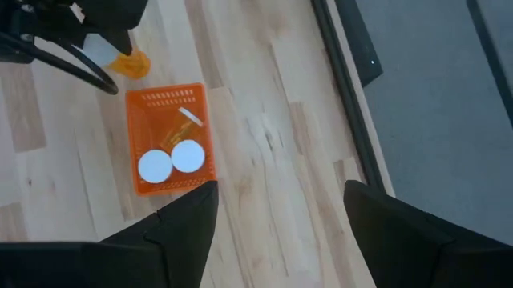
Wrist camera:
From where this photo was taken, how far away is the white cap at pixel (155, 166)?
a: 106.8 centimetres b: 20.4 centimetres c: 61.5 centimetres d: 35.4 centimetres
d: 35.4 centimetres

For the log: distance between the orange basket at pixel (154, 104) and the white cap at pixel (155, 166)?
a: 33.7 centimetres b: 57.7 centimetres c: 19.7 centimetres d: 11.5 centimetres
d: 11.5 centimetres

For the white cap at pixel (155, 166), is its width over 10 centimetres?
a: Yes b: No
b: No

